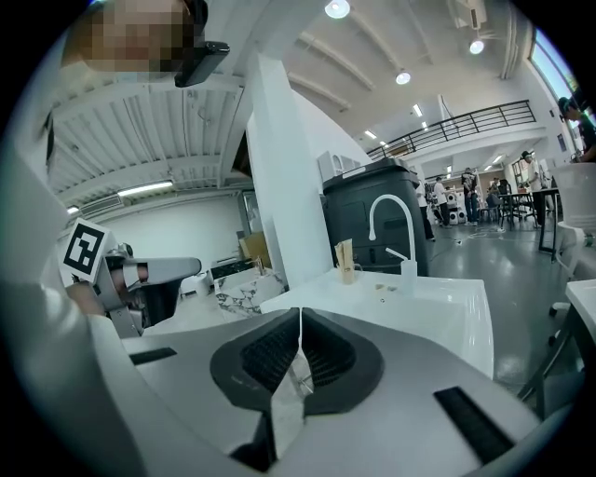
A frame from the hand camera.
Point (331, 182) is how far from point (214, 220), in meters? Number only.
3.684
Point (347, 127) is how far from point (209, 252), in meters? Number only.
6.673
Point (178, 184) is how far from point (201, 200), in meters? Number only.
0.738
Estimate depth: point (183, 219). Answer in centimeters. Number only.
305.1
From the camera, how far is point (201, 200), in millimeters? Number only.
3274
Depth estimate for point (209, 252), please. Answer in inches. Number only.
131.5
